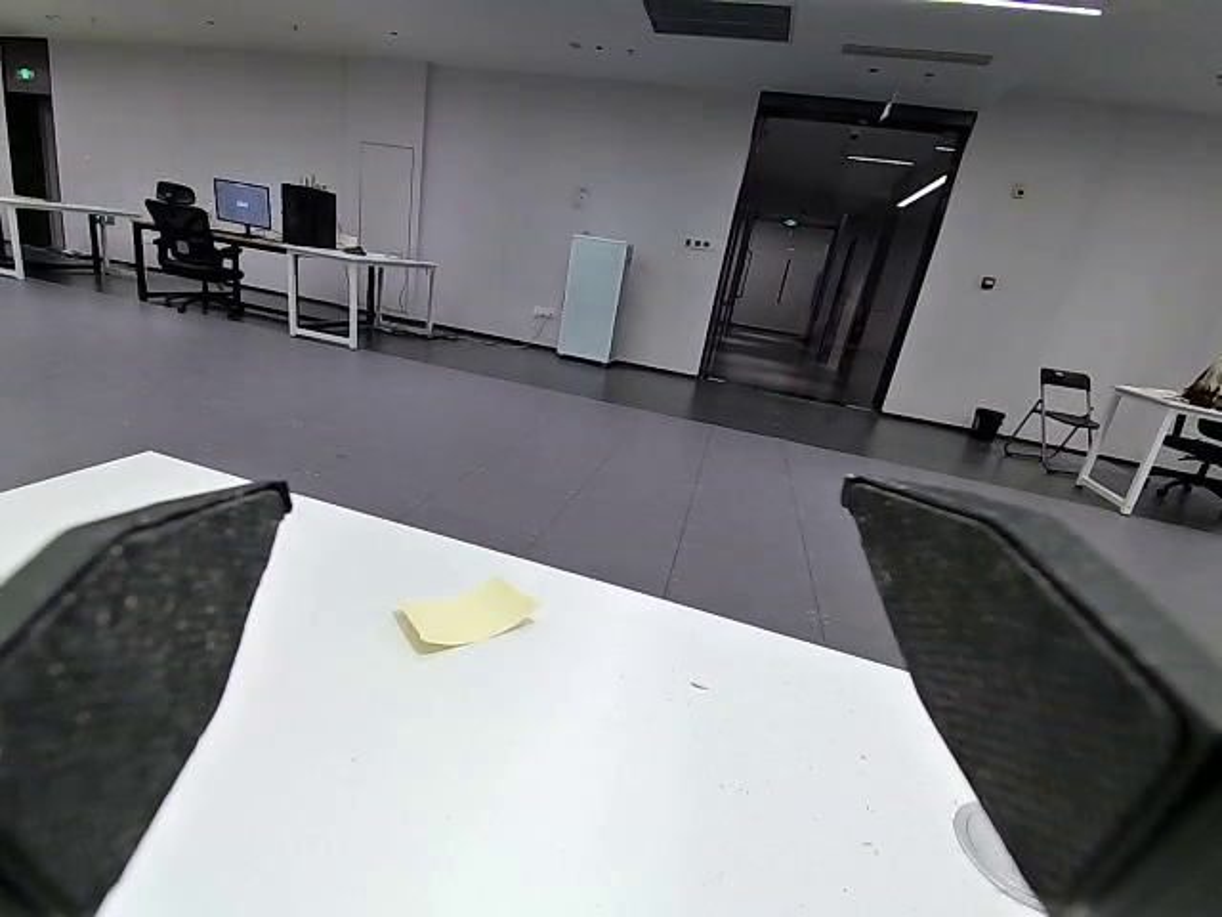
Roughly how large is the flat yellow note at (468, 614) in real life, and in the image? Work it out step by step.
Real span: about 10.2 cm
Opposite edges: (406, 632), (531, 598)
Apparent span = sqrt((531 - 406)^2 + (632 - 598)^2) = 130 px
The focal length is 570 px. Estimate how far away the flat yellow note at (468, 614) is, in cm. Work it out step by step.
Depth = focal length * real span / apparent span = 570 * 10.2 / 130 = 44.7 cm
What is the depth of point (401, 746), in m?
0.329
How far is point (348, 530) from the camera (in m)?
0.545
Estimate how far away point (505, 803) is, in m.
0.307
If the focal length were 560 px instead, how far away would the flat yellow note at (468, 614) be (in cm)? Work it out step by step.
Depth = focal length * real span / apparent span = 560 * 10.2 / 130 = 43.9 cm
